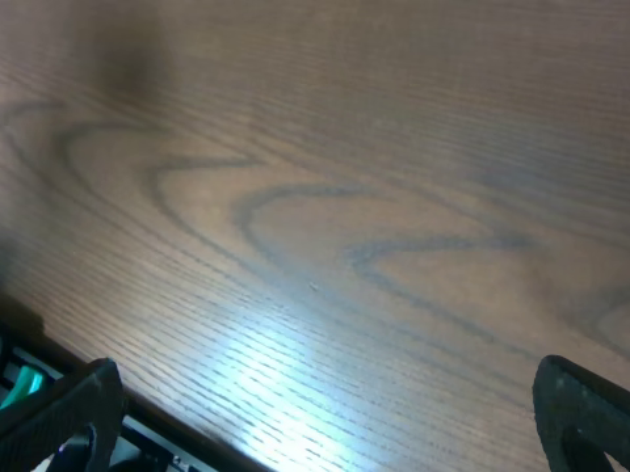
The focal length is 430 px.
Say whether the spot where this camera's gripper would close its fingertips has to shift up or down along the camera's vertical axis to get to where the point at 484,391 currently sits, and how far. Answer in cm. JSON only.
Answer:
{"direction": "down", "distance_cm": 5.9}

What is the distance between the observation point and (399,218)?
0.287 m

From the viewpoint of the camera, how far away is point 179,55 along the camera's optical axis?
14.65 inches

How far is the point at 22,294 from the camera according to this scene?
15.14 inches

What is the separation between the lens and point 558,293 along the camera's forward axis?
0.818 ft

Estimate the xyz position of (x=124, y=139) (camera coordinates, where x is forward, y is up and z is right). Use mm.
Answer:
(376, 85, -168)

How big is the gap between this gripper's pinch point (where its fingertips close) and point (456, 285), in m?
0.195

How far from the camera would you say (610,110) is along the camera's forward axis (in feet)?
0.840

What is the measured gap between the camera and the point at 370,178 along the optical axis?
0.298m

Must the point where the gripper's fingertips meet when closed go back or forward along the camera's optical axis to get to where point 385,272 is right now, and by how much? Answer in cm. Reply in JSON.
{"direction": "forward", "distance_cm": 19.0}

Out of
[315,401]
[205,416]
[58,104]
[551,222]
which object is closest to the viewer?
[551,222]

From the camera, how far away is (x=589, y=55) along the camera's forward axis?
0.870ft

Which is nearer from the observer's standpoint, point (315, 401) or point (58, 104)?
point (315, 401)

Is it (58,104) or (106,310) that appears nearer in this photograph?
(106,310)

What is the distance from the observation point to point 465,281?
0.877 feet

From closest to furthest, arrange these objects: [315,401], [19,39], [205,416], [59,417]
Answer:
[59,417] → [315,401] → [205,416] → [19,39]

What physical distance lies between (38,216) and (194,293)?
18.6cm

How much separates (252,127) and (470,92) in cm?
16.3

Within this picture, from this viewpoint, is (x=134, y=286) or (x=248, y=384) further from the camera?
(x=134, y=286)

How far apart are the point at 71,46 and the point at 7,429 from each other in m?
0.456

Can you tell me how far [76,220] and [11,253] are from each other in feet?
0.263

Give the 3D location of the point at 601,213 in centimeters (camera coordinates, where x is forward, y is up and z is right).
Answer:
(24.9, 1.4, 17.1)

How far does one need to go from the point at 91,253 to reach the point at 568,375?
374mm

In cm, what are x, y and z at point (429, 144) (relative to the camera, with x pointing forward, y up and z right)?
(28.9, 6.2, 7.9)

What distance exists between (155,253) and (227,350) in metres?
0.101

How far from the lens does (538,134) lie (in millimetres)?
267

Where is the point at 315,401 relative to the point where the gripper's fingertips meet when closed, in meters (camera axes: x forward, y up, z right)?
(0.190, -0.077, -0.001)
